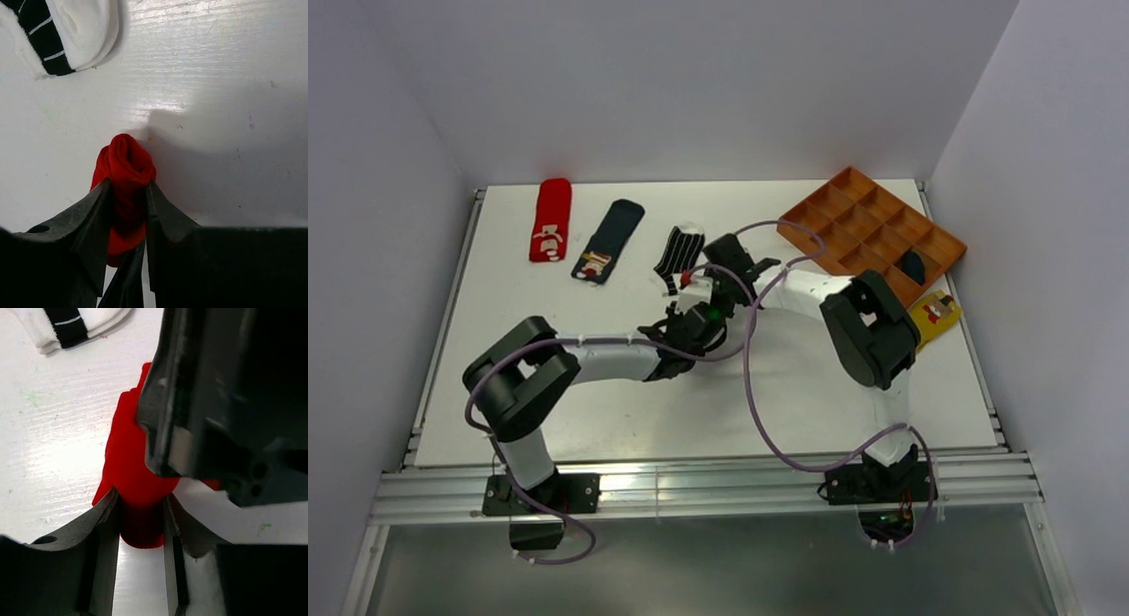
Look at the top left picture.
1. Find which of the rolled red sock near (129, 157) and the striped sock near (76, 26) is closer to the robot's fingertips.
rolled red sock
